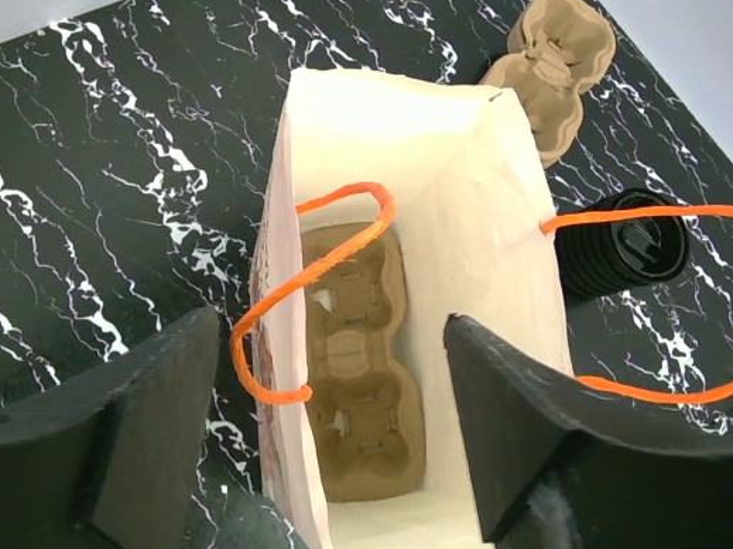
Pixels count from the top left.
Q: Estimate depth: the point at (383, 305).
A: Its depth is about 468 mm.
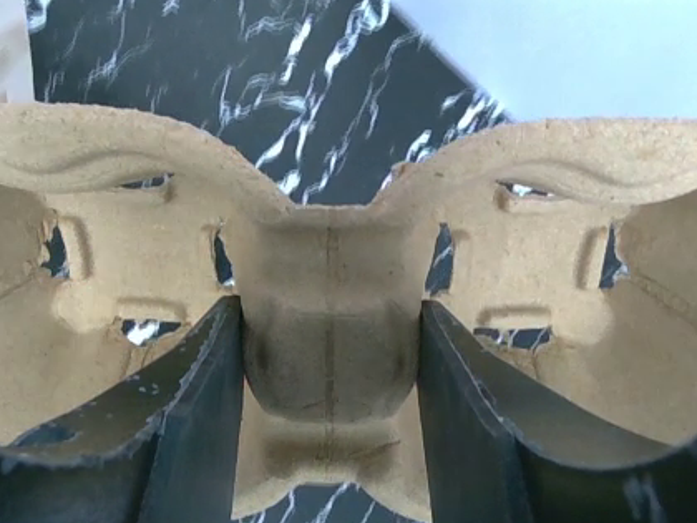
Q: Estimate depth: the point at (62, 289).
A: Its depth is about 170 mm.
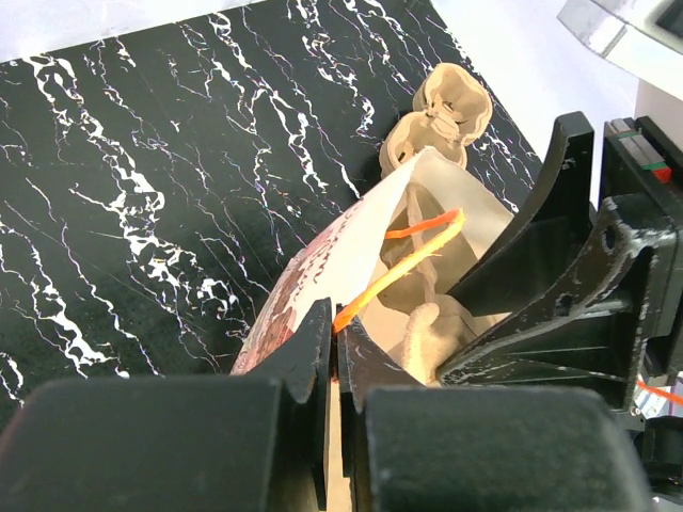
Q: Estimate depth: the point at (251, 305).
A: Its depth is about 461 mm.
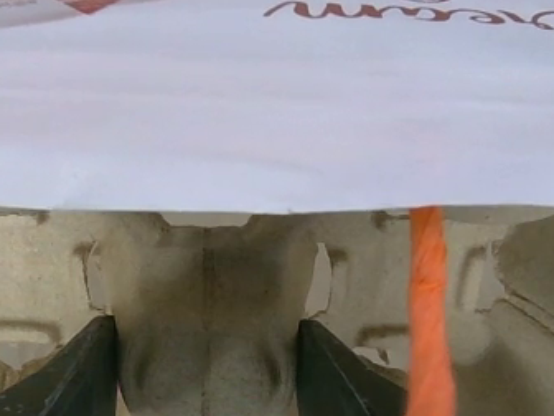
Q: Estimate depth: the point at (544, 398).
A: Its depth is about 152 mm.
